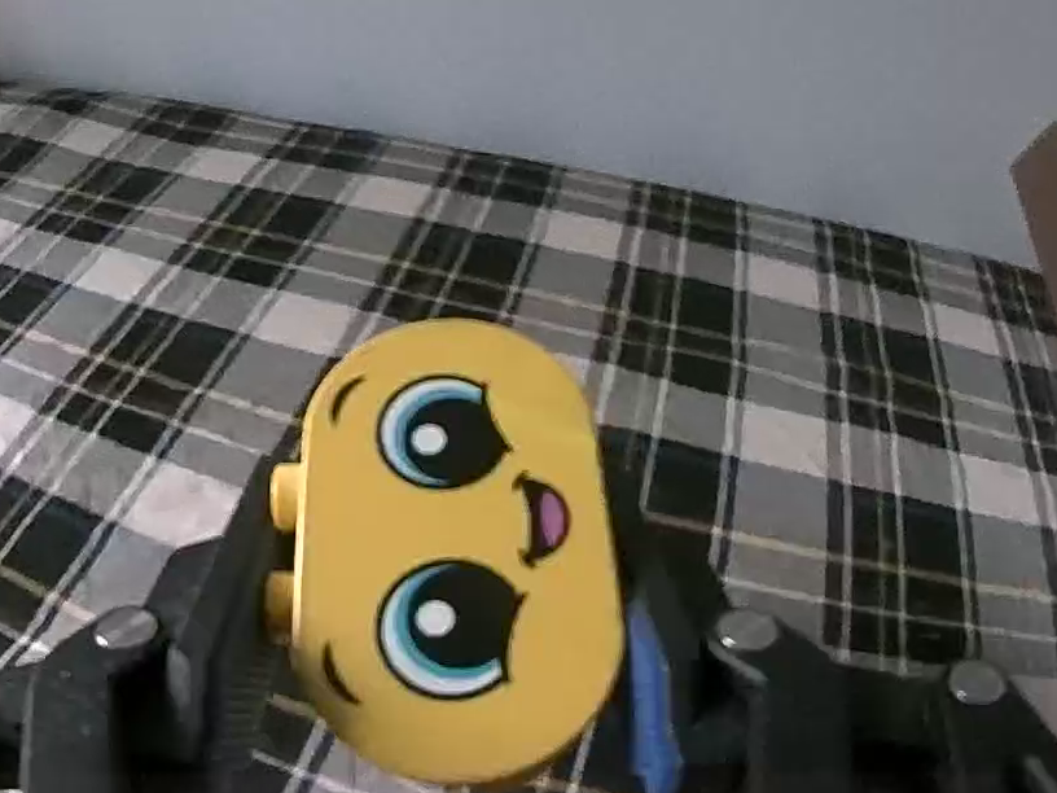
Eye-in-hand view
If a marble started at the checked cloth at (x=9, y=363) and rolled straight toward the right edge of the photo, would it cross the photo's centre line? Yes.
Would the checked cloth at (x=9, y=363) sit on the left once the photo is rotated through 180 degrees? No.
